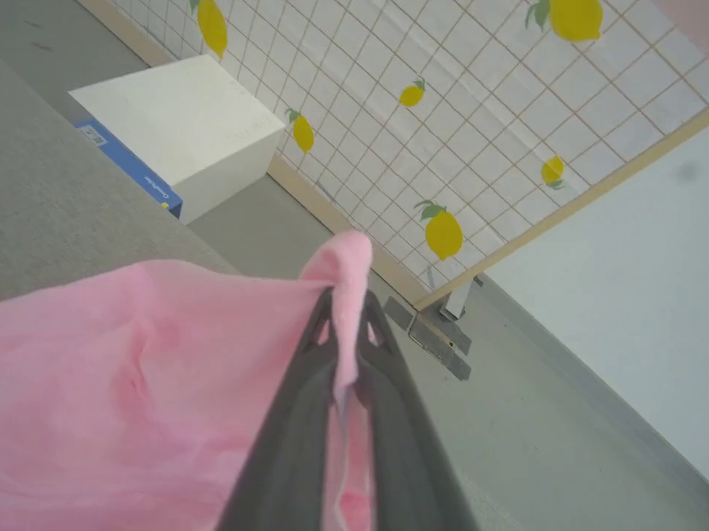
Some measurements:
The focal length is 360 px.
The garment at [46, 383] sits 155 mm from the camera.
Straight-line distance, pixel [144, 141] to the garment at [46, 383]: 487 mm.
The z-distance from the camera to pixel [614, 302] is 819 mm.
